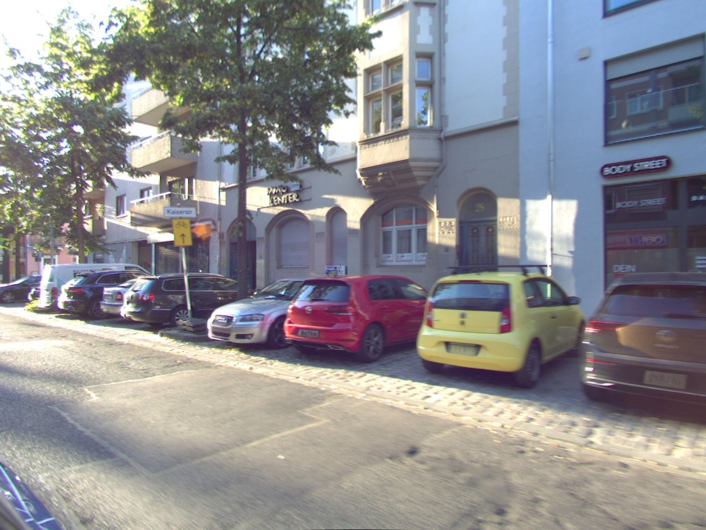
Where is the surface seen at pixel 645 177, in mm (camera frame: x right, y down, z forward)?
(6529, -1903, 9735)

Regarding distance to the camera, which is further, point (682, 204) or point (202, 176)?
point (202, 176)

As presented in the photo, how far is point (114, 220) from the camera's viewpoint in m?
29.9

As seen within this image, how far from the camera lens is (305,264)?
17.8 m

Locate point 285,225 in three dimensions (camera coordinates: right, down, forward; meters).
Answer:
(-2.83, -1.62, 18.60)

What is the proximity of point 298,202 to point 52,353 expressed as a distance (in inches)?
403

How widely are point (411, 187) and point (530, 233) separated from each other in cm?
395

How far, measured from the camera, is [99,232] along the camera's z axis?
30.9m

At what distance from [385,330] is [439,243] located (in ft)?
20.6

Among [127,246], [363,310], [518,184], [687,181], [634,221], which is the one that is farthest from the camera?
[127,246]

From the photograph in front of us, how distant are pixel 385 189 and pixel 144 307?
309 inches

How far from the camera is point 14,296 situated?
78.9 ft

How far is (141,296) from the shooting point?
37.7 ft

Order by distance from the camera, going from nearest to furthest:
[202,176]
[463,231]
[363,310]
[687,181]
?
[363,310] < [687,181] < [463,231] < [202,176]

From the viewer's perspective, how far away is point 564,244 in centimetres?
1088

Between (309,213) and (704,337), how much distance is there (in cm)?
1423

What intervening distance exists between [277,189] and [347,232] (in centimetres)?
437

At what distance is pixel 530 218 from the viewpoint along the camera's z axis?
11433 millimetres

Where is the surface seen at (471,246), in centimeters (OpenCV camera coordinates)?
(348, -52, 1279)

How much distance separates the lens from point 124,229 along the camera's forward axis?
28860 mm

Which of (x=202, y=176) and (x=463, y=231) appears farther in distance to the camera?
(x=202, y=176)

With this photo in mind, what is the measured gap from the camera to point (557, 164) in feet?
36.2

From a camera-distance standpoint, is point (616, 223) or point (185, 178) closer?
point (616, 223)
